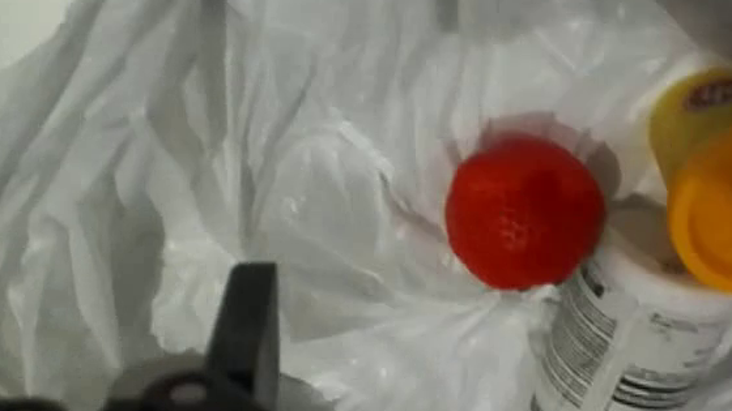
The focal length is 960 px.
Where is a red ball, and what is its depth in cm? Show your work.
Pixel: (524, 200)
Endpoints: (467, 159), (577, 268)
Span in the image = √((577 − 467)² + (268 − 159)²) = 155 px
Actual span ≈ 4.4 cm
Distance from the camera = focal length × actual span ÷ span in the image = 960 × 4.4 ÷ 155 = 27.3 cm
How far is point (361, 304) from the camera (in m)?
0.315
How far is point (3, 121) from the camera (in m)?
0.253
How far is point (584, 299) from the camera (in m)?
0.286
